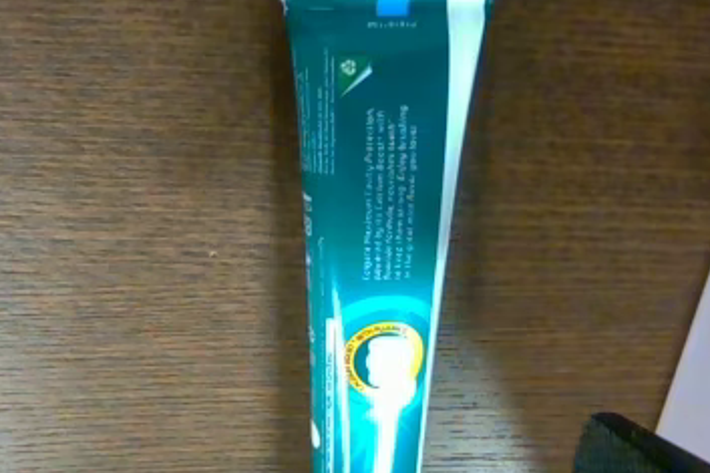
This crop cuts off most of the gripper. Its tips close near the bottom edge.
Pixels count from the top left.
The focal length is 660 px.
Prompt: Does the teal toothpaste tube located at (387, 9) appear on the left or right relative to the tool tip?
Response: Right.

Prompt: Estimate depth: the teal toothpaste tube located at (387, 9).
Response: About 4 in.

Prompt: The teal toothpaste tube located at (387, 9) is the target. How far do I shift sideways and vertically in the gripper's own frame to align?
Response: 1 in right, 2 in up.

